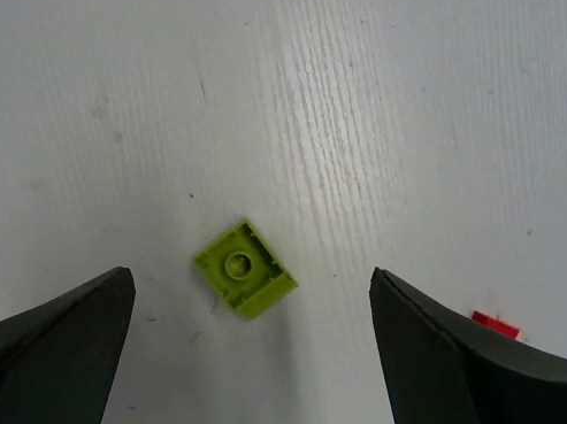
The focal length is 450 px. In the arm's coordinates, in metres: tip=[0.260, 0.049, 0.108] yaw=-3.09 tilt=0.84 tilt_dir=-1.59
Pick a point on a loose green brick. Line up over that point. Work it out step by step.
Loose green brick: at (244, 268)
Spot straight below the gripper: (244, 259)
Error right in the picture ≈ 0.000 m
Error up in the picture ≈ -0.005 m
Picture right, in the arm's axes = (cos(yaw), sin(yaw)) = (cos(-3.09), sin(-3.09)) = (-0.999, -0.052)
Picture up, in the arm's axes = (-sin(yaw), cos(yaw)) = (0.052, -0.999)
Move = error right × picture right + error up × picture up = 0.000 × (-0.999, -0.052) + (-0.005) × (0.052, -0.999) = (0.000, 0.005) m
Goal = tip + move = (0.260, 0.049) + (0.000, 0.005) = (0.260, 0.054) m
Length of the move = √(0.000² + 0.005²) = 0.005 m
Lined up before the move (within 0.02 m)? 0.005 < 0.02, so yes
